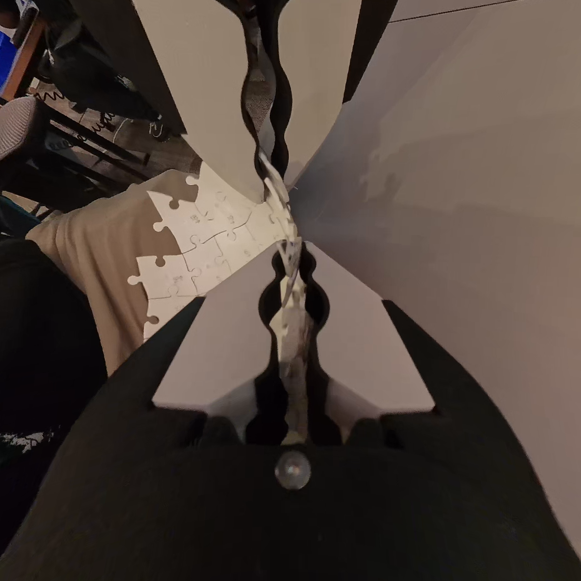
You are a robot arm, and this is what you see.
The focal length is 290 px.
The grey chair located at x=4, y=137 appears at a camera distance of 31 cm.
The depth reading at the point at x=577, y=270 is 10 cm.
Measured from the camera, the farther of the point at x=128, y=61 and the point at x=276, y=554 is the point at x=128, y=61.
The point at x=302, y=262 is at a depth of 13 cm.
